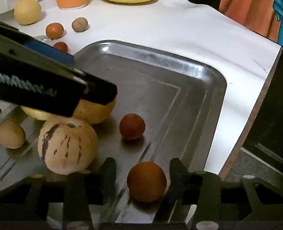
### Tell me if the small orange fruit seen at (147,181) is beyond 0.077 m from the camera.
Yep.

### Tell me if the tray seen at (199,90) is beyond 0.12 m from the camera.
Yep.

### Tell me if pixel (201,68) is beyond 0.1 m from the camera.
Yep.

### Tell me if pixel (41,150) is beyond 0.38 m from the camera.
Nope.

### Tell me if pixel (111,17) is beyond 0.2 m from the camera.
Yep.

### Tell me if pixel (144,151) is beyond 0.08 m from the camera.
Yep.

